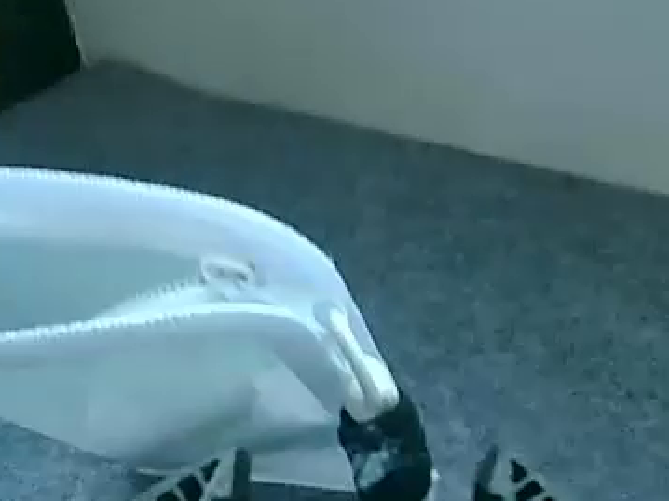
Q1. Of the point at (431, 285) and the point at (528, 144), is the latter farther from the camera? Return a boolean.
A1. True

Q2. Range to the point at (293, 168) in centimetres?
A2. 55.8 centimeters.

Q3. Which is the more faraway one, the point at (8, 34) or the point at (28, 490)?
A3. The point at (8, 34).

